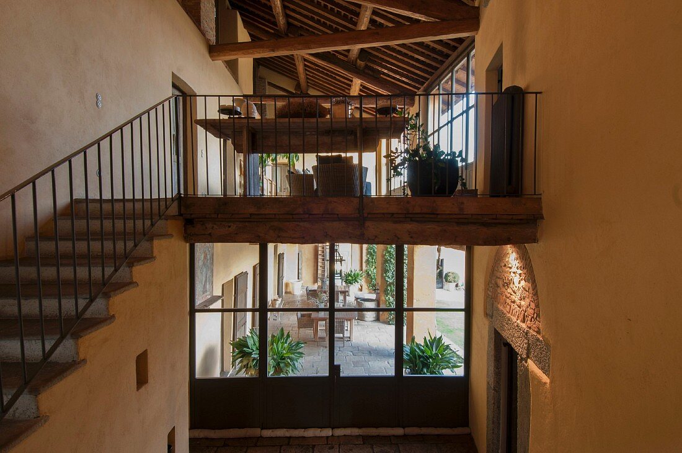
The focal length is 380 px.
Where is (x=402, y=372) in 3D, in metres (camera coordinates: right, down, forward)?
(0.83, 1.97, 5.19)

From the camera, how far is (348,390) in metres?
5.16

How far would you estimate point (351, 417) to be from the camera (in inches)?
202

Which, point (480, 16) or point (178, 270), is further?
point (480, 16)

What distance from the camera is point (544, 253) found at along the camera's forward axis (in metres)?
2.90

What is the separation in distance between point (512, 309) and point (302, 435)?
10.5ft

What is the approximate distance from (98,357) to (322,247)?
1183 cm

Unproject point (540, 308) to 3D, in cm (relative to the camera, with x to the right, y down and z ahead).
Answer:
(151, 62, 290)

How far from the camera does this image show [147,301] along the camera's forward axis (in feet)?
8.86

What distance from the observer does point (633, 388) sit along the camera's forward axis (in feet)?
5.99

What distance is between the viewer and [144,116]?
473cm

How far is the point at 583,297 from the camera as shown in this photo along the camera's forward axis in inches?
91.0

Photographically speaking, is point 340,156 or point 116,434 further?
point 340,156

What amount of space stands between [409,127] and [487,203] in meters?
1.39

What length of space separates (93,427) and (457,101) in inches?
217

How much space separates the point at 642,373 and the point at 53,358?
9.30ft

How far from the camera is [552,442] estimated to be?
8.75 ft

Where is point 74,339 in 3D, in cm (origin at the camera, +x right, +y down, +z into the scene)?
(-132, 56, 191)

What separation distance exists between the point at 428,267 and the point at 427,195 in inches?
147

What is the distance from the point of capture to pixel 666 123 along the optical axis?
1632 millimetres

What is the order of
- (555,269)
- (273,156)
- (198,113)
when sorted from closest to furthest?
(555,269), (198,113), (273,156)

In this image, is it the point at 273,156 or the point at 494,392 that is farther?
the point at 273,156

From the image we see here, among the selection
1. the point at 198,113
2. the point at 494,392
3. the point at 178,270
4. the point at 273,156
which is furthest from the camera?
the point at 273,156
